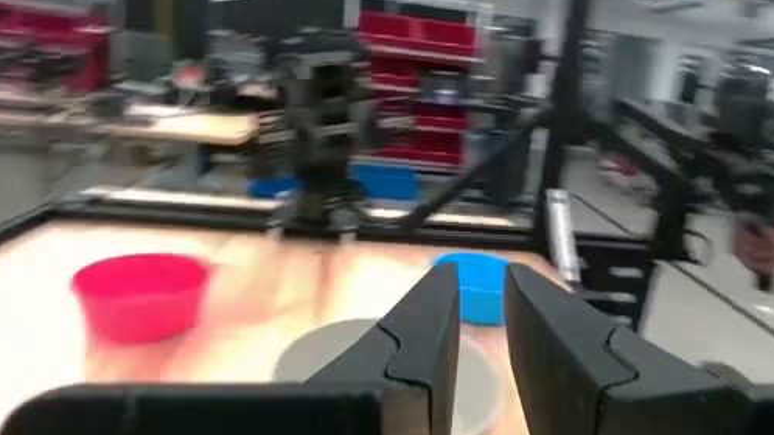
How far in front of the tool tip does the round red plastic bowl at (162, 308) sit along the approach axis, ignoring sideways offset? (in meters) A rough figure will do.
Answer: 0.30 meters
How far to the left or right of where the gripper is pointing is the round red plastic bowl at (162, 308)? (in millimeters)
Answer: left by 263 millimeters
